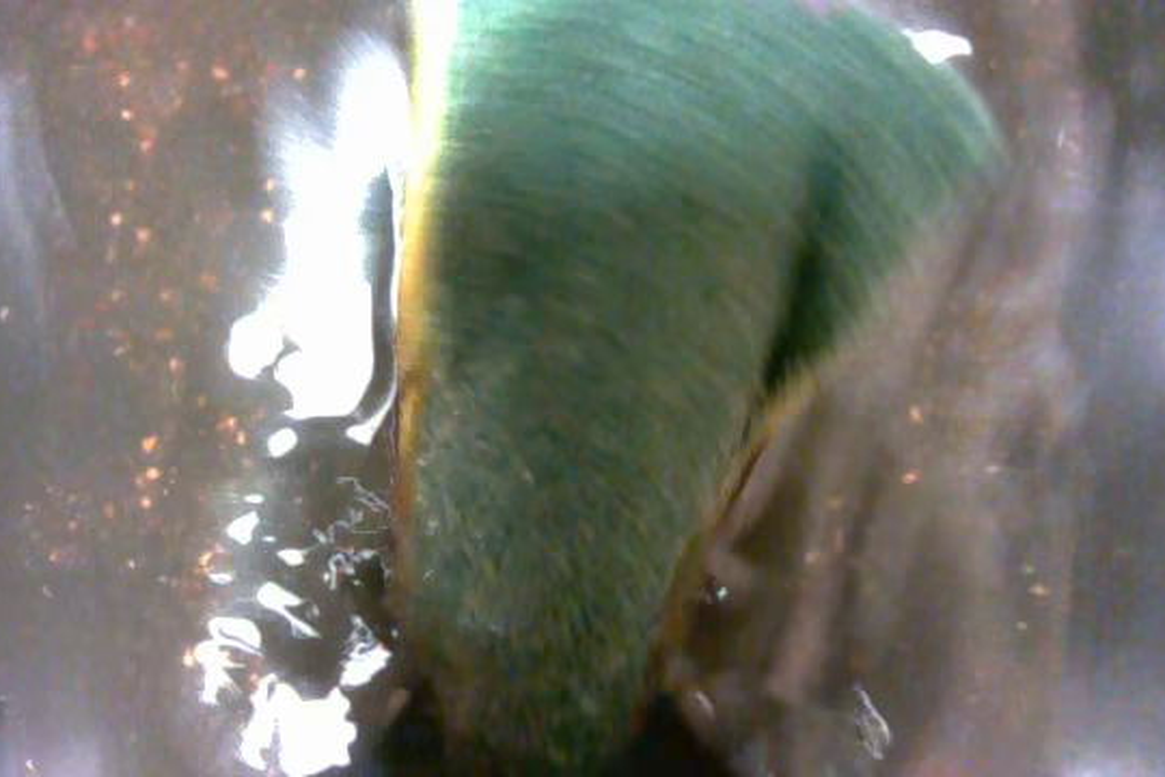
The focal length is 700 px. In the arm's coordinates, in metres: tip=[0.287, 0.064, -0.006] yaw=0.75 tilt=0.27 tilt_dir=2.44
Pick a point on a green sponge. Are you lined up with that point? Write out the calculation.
Green sponge: pixel (607, 389)
Spot straight below the gripper: (535, 642)
Error right in the picture ≈ 0.009 m
Error up in the picture ≈ 0.036 m
Picture right, in the arm's axes = (cos(yaw), sin(yaw)) = (cos(0.75), sin(0.75)) = (0.732, 0.682)
Picture up, in the arm's axes = (-sin(yaw), cos(yaw)) = (-0.682, 0.732)
Move = error right · picture right + error up · picture up = 0.009 · (0.732, 0.682) + 0.036 · (-0.682, 0.732) = (-0.018, 0.032) m
New position = tip + move = (0.287, 0.064) + (-0.018, 0.032) = (0.269, 0.096) m
Distance to move = √((-0.018)² + 0.032²) = 0.037 m
Lined up (within 0.02 m)? 0.037 ≥ 0.02, so no
